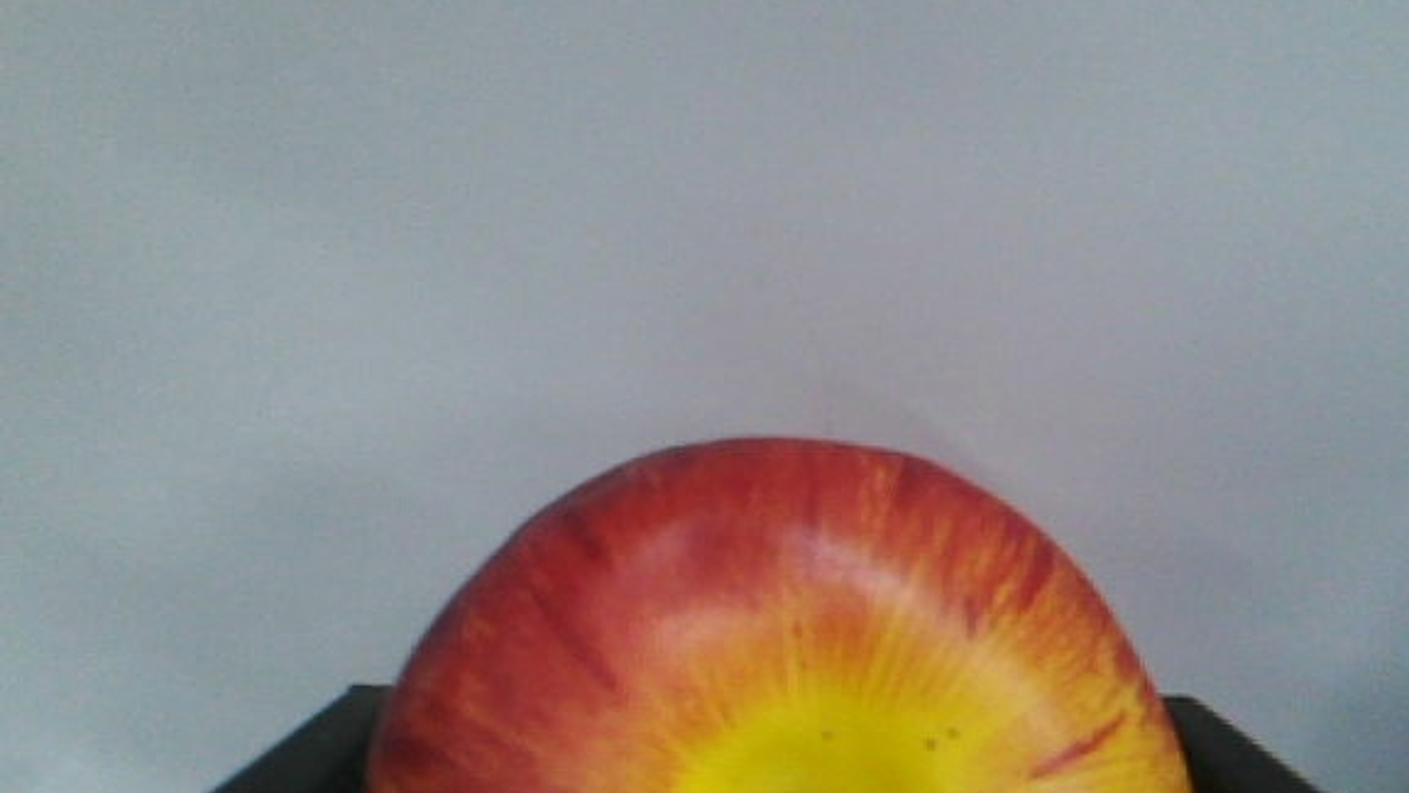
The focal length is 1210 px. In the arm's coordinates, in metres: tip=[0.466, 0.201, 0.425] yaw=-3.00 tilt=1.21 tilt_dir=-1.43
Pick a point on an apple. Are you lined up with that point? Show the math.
Apple: at (784, 759)
Going straight down, the gripper lands at: (772, 773)
Error right in the picture ≈ 0.000 m
Error up in the picture ≈ -0.015 m
Picture right, in the arm's axes = (cos(yaw), sin(yaw)) = (cos(-3.00), sin(-3.00)) = (-0.990, -0.141)
Picture up, in the arm's axes = (-sin(yaw), cos(yaw)) = (0.141, -0.990)
Move = error right × picture right + error up × picture up = 0.000 × (-0.990, -0.141) + (-0.015) × (0.141, -0.990) = (-0.002, 0.015) m
Target = tip + move = (0.466, 0.201) + (-0.002, 0.015) = (0.464, 0.216) m
Distance to move = √((-0.002)² + 0.015²) = 0.015 m
Lined up (within 0.02 m)? 0.015 < 0.02, so yes
